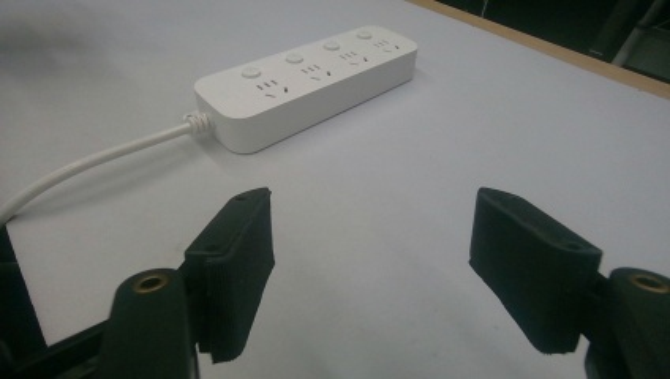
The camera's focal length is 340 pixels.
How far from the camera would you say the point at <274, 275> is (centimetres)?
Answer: 18.4 cm
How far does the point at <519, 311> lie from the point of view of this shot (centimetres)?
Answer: 7.9 cm
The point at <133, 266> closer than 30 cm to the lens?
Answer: yes
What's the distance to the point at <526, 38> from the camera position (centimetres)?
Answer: 44.4 cm
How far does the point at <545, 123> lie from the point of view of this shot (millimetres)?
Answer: 303 mm
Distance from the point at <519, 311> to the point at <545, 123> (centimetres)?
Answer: 28.0 cm
